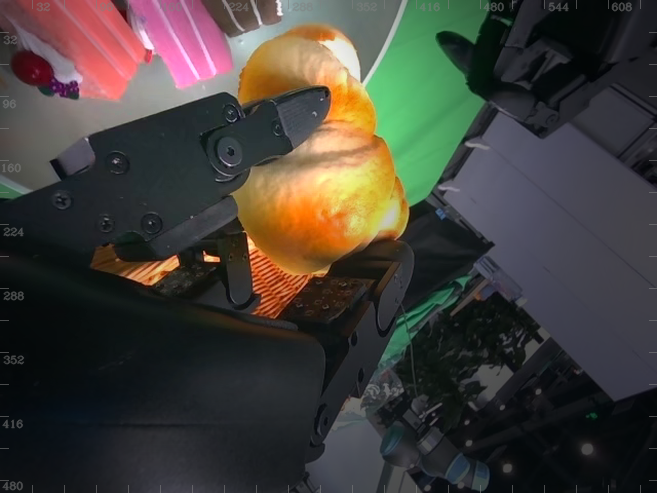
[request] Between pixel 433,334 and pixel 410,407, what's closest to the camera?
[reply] pixel 410,407
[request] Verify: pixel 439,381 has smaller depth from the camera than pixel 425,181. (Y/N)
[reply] N
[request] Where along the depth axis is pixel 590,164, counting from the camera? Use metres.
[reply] 2.16 m
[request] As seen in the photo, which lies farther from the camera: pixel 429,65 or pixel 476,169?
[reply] pixel 476,169
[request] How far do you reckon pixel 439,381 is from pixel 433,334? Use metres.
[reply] 0.56 m
